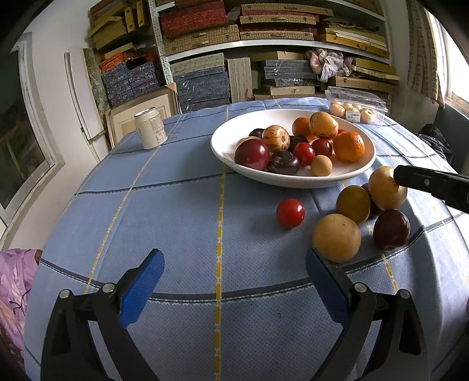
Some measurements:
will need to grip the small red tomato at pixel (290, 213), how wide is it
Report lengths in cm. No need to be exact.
3cm
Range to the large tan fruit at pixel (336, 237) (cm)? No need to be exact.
12cm
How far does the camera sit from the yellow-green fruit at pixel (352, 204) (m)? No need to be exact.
0.14m
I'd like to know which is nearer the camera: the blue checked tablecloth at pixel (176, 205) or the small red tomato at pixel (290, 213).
The small red tomato
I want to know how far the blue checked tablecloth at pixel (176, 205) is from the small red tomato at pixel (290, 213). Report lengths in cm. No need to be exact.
14cm
